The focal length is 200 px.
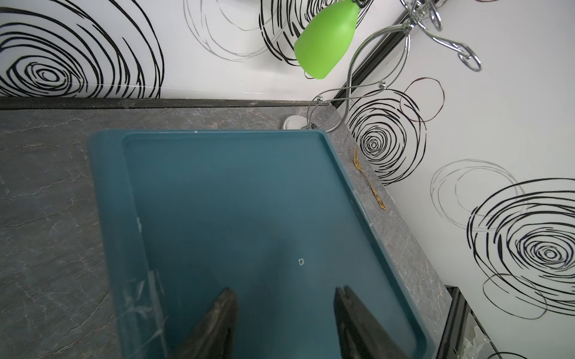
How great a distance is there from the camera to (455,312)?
589 millimetres

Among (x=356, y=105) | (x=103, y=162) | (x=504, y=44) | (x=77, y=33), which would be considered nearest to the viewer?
(x=103, y=162)

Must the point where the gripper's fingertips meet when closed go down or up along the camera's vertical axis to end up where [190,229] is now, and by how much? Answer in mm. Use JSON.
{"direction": "up", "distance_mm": 24}

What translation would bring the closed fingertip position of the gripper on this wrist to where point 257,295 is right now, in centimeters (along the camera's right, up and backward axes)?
(-1.7, -1.5, -2.8)

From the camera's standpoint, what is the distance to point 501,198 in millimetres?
536

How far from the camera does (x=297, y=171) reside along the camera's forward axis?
18.3cm

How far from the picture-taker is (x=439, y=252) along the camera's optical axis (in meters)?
0.669

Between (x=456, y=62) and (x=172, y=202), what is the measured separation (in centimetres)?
75.0

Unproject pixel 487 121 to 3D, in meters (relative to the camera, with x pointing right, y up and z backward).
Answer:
(0.530, 0.148, -0.526)

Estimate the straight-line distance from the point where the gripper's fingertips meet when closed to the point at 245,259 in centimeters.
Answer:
4.3

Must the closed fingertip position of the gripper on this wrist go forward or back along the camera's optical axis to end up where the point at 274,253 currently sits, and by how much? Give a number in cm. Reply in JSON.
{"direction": "forward", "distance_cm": 4.5}

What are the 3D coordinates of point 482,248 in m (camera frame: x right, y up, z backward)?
(0.580, -0.182, -0.587)

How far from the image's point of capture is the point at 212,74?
42.8 centimetres

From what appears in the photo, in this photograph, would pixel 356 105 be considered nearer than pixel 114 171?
No

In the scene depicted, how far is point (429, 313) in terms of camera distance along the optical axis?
1.743 ft

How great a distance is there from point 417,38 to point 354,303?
0.770 meters

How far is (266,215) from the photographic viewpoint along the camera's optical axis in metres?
0.150

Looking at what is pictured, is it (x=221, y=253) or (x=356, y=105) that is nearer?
(x=221, y=253)

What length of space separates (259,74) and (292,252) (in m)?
0.465

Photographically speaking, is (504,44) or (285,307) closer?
(285,307)

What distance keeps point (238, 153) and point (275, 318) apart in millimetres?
112

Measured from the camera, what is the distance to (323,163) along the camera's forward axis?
0.664ft

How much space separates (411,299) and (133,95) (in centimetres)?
50.5

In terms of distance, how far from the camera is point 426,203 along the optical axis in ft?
2.187

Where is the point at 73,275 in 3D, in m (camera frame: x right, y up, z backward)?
(-0.241, -0.100, -0.228)

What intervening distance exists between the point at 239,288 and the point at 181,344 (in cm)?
6.2

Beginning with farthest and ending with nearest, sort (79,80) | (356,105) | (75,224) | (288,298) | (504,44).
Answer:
(356,105), (504,44), (79,80), (75,224), (288,298)
